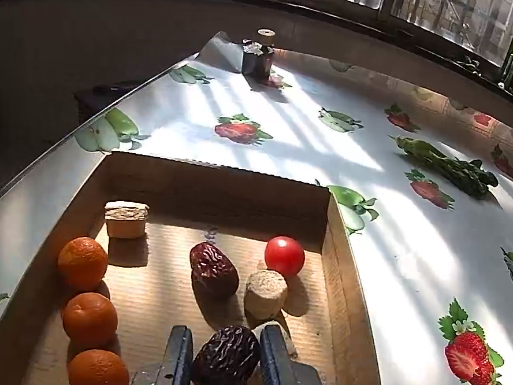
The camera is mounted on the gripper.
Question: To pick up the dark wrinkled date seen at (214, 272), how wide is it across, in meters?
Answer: 0.026 metres

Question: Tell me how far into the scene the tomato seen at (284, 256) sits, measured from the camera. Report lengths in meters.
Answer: 0.250 metres

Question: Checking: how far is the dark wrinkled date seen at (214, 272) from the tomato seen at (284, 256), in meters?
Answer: 0.054 metres

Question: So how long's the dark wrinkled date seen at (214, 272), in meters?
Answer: 0.043 metres

